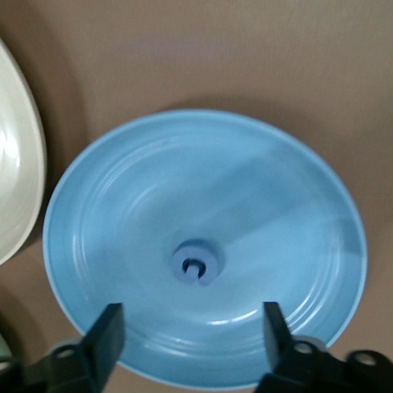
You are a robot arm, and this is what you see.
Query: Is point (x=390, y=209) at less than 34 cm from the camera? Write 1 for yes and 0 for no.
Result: 1
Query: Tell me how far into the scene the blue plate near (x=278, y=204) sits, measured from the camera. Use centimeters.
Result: Approximately 18.8 cm
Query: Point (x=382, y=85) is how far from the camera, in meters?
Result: Approximately 0.166 m
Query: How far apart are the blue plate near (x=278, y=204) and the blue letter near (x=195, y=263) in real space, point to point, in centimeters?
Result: Approximately 6.7 cm
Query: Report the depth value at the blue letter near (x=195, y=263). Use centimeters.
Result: Approximately 20.8 cm
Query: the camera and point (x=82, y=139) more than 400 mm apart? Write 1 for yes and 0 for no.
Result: 0
